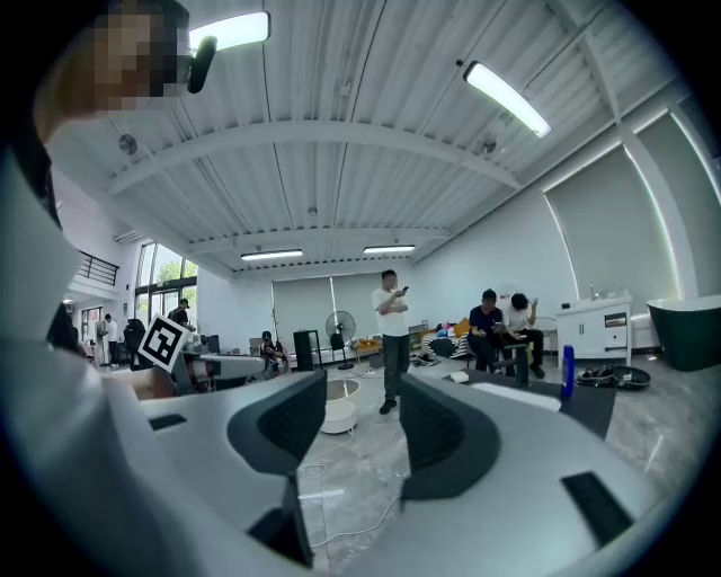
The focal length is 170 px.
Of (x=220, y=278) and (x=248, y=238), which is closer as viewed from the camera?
(x=248, y=238)

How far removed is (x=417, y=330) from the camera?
5259mm

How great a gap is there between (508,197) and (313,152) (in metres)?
3.188

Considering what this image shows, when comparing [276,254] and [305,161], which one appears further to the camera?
[276,254]

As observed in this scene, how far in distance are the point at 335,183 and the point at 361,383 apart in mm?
3337

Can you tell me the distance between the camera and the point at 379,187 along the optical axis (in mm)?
2245

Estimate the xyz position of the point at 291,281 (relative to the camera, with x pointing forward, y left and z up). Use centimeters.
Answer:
(485.4, 215.6, 23.4)

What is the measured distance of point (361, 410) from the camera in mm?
1947

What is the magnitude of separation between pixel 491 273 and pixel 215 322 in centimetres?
716.0

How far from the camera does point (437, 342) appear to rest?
3.846 metres

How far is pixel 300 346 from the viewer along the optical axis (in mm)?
3962

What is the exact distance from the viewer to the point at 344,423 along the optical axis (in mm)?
1470

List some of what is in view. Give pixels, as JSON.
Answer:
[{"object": "bottle", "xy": [567, 369]}]

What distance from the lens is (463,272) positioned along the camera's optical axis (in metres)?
3.793

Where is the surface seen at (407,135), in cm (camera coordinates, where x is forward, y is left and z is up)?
(138.7, -45.9, 159.9)

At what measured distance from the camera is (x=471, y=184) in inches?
88.37

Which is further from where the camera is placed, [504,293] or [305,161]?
[504,293]

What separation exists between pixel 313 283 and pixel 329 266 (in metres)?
0.705
